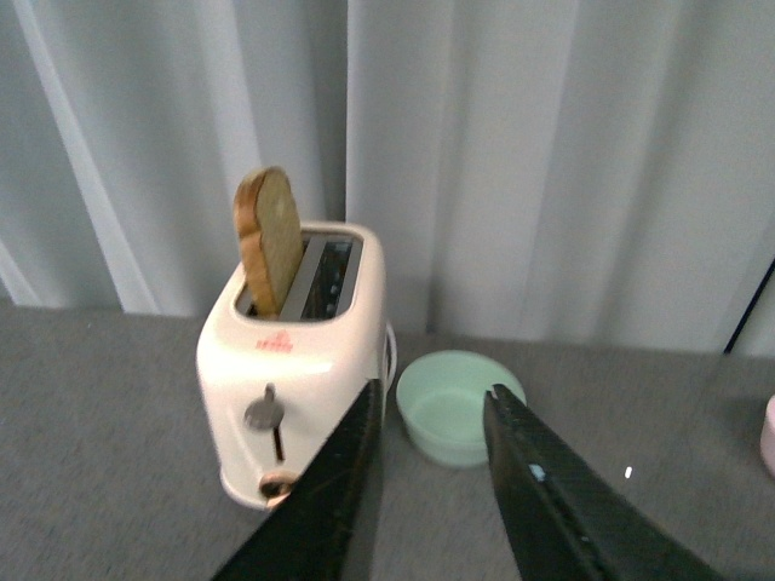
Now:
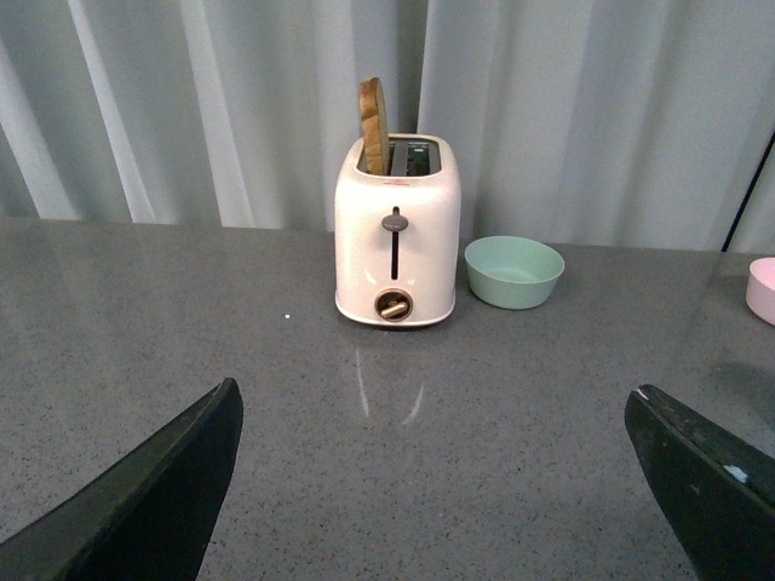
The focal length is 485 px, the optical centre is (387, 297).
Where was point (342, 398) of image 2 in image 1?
out of view
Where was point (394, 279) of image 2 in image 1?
[279, 465]
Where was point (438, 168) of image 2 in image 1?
[348, 300]
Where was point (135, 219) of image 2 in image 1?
[16, 301]
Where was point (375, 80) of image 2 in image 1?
[262, 178]
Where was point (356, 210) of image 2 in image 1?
[219, 380]
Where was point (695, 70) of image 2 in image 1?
[700, 148]
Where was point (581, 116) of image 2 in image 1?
[554, 200]
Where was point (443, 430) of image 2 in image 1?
out of view
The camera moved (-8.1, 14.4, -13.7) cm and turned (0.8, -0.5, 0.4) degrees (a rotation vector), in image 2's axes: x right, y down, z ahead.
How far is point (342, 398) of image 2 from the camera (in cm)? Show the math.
In image 1: out of view, so can't triangulate
Estimated depth ≈ 44.5 cm
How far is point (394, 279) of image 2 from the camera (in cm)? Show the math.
In image 1: (279, 465)
Lens distortion: small
Without the rotation = (279, 465) rotated by (-0.8, 0.5, -0.4) degrees = (284, 473)
Parallax in y = 473 - 279 = 194 px
Pixels from centre = 473 - 297 = 176 px
Depth = (focal length * move down - pixels from centre * move ahead) / parallax = (485 * 14.4 - 176 * (-13.7)) / 194 = (6984 - (-2411.2)) / 194 = 9395.2 / 194 = 48.4 cm
